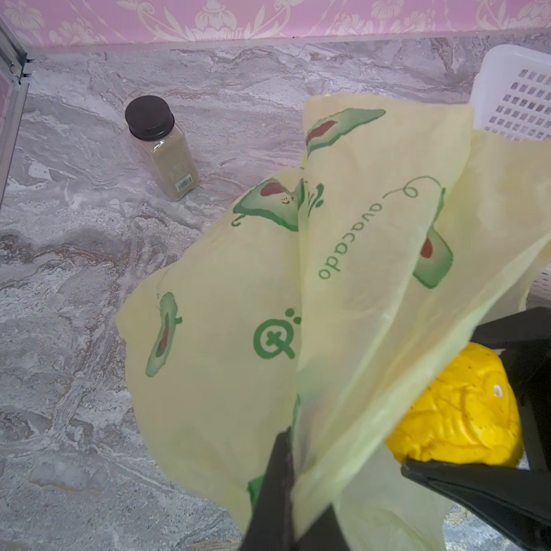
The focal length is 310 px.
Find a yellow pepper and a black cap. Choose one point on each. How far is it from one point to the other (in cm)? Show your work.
Yellow pepper: pixel (461, 425), depth: about 14.0 cm
Black cap: pixel (149, 115), depth: about 29.8 cm
Offset in the image plane: about 29.7 cm
Depth offset = 29.8 - 14.0 = 15.8 cm
Distance = sqrt(offset in the image plane^2 + depth offset^2) = sqrt(29.7^2 + 15.8^2) = 33.6 cm
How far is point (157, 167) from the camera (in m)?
0.33
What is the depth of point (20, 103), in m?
0.43
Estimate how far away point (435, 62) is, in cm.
50.1
